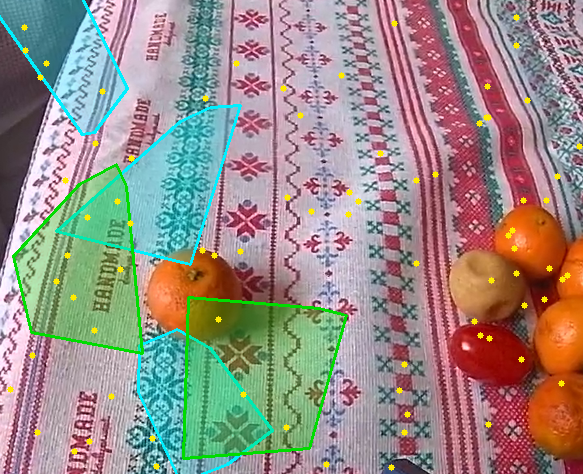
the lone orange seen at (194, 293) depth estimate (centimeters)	18.8
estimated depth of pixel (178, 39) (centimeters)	30.0
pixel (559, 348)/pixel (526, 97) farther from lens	pixel (526, 97)
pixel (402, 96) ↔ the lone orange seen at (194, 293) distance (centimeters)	16.2
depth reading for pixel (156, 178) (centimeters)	24.2
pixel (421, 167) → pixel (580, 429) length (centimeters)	12.6
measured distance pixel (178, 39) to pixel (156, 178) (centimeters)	9.9
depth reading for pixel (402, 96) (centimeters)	29.4
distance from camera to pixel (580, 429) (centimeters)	17.4
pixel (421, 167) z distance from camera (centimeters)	25.5
